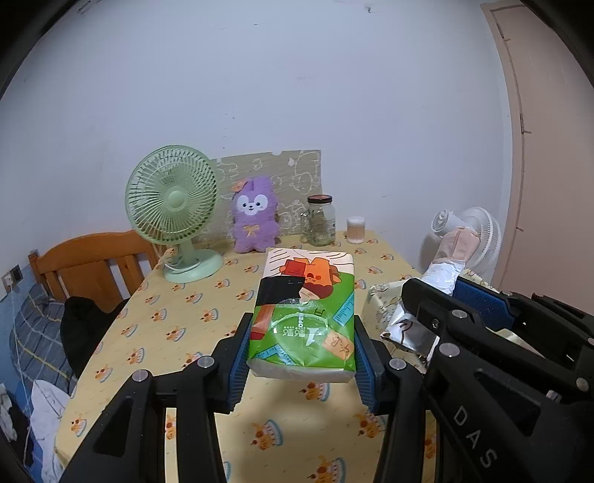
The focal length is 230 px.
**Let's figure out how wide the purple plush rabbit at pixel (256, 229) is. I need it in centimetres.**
12.0 cm

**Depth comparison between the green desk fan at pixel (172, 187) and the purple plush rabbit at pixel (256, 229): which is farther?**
the purple plush rabbit

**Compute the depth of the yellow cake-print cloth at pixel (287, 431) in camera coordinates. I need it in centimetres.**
20.3 cm

